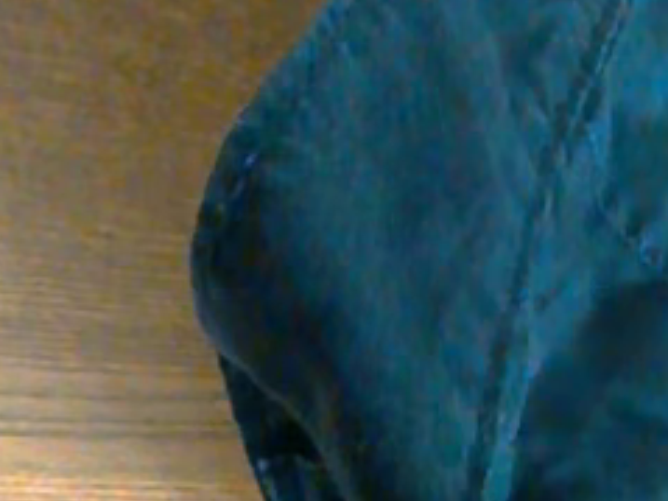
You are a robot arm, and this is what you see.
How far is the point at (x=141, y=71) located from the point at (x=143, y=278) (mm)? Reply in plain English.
Approximately 57 mm.

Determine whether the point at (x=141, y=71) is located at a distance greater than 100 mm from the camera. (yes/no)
Yes.

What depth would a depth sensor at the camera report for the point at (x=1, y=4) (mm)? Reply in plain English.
Looks like 237 mm.

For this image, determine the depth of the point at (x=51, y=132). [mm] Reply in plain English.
About 246 mm from the camera.

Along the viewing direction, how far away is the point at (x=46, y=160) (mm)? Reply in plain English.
247 mm or so.

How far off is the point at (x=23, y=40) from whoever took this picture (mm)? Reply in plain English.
Roughly 240 mm from the viewpoint.

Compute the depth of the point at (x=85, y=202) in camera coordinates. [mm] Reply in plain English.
Maybe 252 mm.

